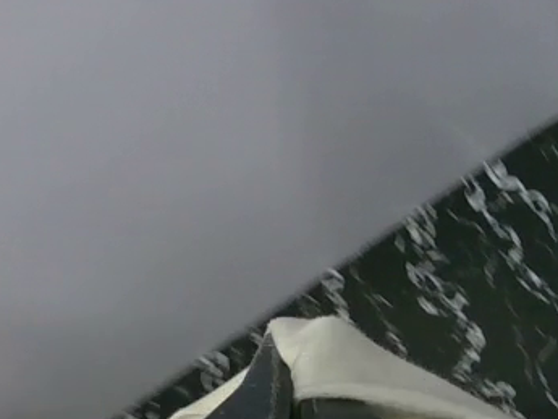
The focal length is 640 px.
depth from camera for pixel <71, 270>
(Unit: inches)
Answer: around 29.3 inches
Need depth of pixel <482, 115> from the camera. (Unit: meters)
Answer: around 0.759 meters
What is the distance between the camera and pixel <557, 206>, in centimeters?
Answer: around 71.8 centimeters
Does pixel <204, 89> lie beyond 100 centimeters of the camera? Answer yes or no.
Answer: no
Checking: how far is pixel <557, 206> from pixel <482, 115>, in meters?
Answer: around 0.138 meters
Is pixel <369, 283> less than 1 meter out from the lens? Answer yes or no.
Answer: yes
